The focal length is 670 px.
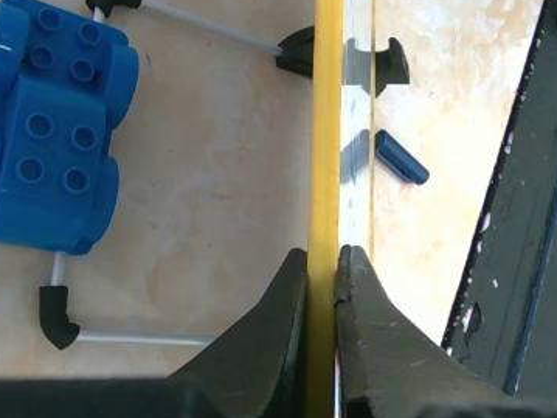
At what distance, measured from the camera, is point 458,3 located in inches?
17.40

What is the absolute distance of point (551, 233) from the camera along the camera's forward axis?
1.528ft

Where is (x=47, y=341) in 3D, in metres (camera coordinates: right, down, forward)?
(-0.091, 0.052, 0.273)

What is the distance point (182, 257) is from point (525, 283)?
252 millimetres

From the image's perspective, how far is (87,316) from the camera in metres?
0.283

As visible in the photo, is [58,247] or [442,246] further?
[442,246]

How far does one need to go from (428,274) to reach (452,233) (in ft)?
0.108

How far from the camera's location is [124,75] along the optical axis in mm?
283

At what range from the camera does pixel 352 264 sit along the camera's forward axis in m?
0.134

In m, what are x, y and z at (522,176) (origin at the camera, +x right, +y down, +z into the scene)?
(0.170, -0.023, 0.457)

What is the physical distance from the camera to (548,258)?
459 millimetres

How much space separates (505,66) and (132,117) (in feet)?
0.932

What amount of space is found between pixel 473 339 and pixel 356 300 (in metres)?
0.324

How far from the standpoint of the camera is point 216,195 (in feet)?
1.059

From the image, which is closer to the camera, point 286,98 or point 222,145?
point 222,145

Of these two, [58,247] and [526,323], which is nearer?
[58,247]

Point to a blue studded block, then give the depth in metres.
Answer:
(36, 123), 0.246 metres

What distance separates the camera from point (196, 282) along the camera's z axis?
312 millimetres
